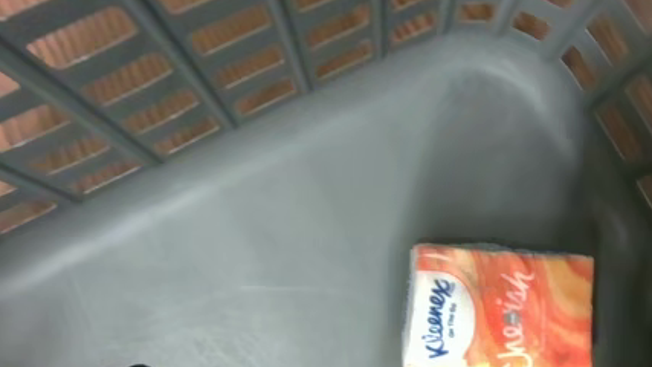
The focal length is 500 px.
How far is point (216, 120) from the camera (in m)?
0.200
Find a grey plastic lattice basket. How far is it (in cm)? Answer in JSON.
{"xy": [606, 103], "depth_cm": 21.1}
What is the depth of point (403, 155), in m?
0.228
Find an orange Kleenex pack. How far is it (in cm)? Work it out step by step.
Pixel: (498, 323)
Edge pixels: (408, 313), (591, 320)
Apparent span = sqrt((591 - 408)^2 + (320 - 313)^2) = 183 px
Physical span ≈ 7.3 cm
Depth = focal length * physical span / apparent span = 500 * 7.3 / 183 = 19.9 cm
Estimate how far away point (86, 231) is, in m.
0.216
